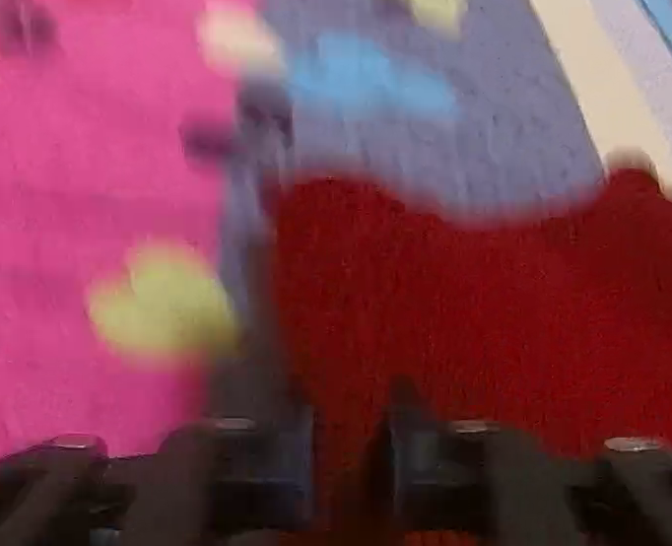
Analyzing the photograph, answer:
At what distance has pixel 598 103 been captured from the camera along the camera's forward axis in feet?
1.492

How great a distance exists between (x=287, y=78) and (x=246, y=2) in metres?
0.058

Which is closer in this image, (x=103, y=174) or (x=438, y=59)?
(x=103, y=174)

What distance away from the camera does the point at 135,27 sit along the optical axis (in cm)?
28.8

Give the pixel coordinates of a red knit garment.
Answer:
(571, 304)

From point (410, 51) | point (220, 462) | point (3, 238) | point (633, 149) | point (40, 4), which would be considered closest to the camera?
point (220, 462)

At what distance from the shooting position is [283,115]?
0.964 ft

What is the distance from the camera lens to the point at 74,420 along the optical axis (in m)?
0.177

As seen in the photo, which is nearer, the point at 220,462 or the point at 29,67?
the point at 220,462

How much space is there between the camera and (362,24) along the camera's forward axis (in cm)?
37.4

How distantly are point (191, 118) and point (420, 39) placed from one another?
17.4 centimetres

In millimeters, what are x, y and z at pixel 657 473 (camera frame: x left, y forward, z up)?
(-41, 87, -27)

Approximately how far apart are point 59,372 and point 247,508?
0.101 meters

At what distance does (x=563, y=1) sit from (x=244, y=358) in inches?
18.74

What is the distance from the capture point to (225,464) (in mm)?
101

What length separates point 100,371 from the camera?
0.189 m

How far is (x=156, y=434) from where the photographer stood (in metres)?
0.186

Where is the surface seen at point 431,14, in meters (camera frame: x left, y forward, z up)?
(-0.057, 0.421, 0.155)
